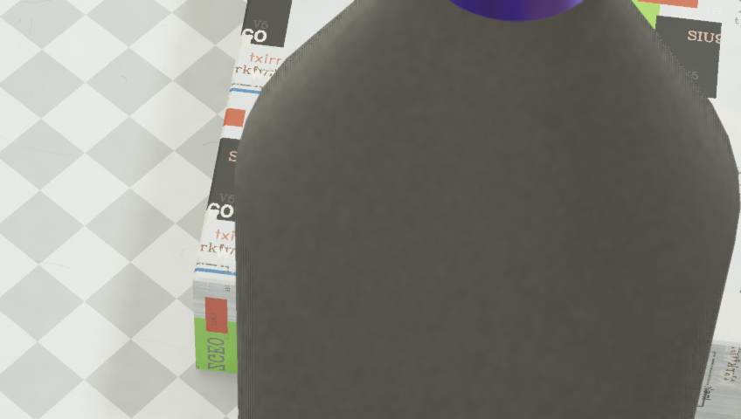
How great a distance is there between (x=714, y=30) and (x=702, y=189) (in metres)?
0.286

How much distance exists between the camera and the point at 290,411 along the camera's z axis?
1.676 feet

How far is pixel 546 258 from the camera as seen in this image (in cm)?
46.6

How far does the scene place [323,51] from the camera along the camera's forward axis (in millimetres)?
483

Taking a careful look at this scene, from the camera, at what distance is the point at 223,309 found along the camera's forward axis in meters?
0.726

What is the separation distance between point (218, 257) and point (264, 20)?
77mm

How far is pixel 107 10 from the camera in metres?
0.819

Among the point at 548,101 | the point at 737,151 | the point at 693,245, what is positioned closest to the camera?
the point at 548,101

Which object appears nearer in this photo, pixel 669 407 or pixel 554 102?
pixel 554 102

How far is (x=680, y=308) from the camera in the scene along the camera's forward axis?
484 millimetres

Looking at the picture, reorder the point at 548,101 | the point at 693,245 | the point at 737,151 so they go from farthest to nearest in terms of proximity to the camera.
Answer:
the point at 737,151
the point at 693,245
the point at 548,101

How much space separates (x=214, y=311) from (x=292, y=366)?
23.0 centimetres

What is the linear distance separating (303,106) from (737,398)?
0.275 metres

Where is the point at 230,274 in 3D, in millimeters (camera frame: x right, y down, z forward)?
(-35, 16, 717)

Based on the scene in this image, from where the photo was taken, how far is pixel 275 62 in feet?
2.479

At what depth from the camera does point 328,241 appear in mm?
476

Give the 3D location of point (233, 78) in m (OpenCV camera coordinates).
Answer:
(-0.036, -0.034, 0.753)

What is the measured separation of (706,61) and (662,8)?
0.068 ft

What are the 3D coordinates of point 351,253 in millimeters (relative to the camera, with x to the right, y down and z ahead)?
(-3, 7, 473)

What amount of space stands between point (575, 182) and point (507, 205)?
1.2cm

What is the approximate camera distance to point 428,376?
1.562ft
